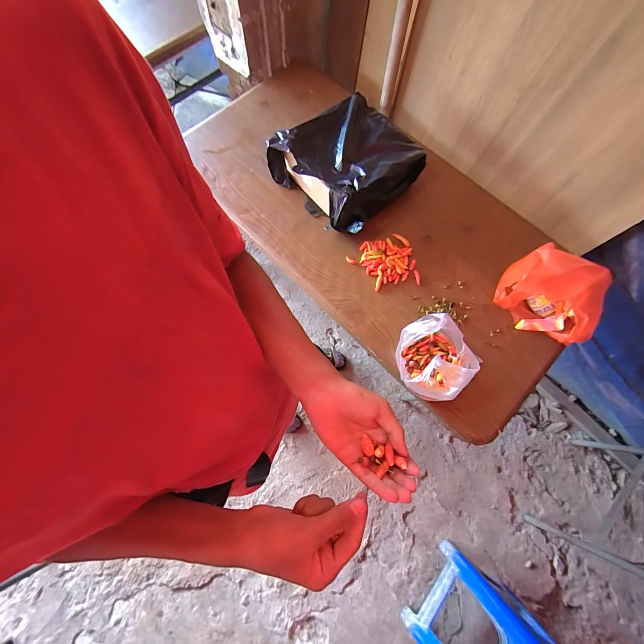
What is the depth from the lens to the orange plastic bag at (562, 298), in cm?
70.0
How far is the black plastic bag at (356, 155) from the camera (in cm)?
80.3
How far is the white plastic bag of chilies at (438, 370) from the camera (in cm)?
61.7
